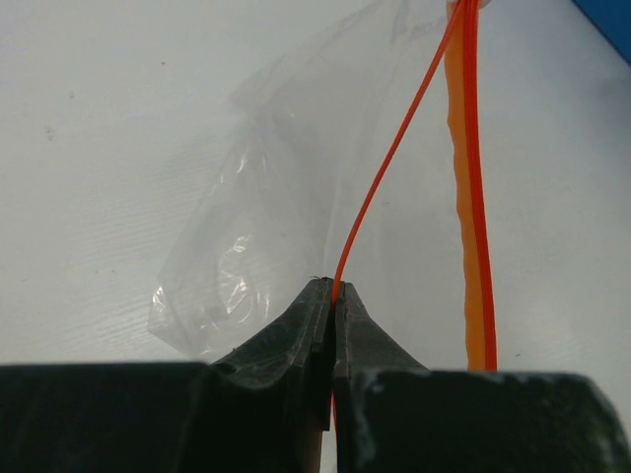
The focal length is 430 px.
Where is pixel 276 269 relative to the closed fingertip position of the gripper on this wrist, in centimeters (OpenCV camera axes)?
(-3.7, 0.8, 19.3)

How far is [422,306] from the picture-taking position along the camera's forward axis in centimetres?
34.7

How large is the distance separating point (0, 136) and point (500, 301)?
1.374 feet

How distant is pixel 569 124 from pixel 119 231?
415 mm

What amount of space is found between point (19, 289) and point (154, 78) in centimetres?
19.2

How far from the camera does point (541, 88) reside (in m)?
0.405

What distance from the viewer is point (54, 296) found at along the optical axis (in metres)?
0.322

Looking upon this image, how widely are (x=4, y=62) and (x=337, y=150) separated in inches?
10.71

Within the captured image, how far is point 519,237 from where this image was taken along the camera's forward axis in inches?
14.49

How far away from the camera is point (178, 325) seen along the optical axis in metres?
0.326

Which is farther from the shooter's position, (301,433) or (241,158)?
(241,158)

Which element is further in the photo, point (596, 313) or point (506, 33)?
point (506, 33)

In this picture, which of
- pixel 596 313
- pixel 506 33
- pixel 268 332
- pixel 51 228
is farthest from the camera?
pixel 506 33

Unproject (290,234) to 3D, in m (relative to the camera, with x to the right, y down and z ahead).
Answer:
(-0.020, -0.002, 0.349)

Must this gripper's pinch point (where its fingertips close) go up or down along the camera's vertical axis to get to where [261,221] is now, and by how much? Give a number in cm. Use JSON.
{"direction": "up", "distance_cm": 3.0}

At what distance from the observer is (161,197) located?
34.5 centimetres

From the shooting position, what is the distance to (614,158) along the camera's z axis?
1.301 ft

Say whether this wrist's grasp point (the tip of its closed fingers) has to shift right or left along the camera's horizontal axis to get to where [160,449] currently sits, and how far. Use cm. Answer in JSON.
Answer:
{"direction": "left", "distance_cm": 1.8}

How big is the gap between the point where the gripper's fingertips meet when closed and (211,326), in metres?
0.204

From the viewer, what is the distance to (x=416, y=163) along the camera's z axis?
374mm

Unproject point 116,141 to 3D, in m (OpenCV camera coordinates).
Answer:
(-0.157, -0.075, 0.351)

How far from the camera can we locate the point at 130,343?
320mm

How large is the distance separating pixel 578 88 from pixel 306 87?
274 mm

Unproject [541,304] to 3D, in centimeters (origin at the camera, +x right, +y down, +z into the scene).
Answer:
(19.8, 5.9, 35.7)

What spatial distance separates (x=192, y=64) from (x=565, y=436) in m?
0.398

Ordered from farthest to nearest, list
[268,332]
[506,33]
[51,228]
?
[506,33], [51,228], [268,332]

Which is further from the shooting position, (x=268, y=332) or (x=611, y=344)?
(x=611, y=344)
